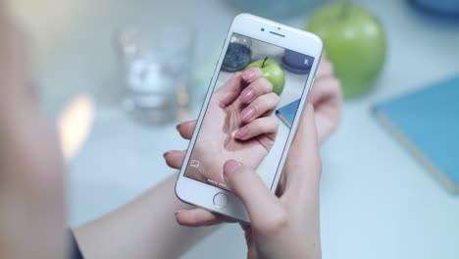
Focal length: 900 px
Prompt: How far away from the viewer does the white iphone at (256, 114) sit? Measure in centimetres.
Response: 60.3 cm.

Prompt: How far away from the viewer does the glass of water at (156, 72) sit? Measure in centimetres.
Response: 86.7 cm.

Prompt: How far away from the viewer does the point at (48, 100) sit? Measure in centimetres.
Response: 83.7 cm.

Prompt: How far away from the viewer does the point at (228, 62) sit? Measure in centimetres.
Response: 61.6 cm.

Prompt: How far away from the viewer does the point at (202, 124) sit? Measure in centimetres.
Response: 61.3 cm.

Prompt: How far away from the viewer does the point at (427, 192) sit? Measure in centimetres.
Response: 75.9 cm.

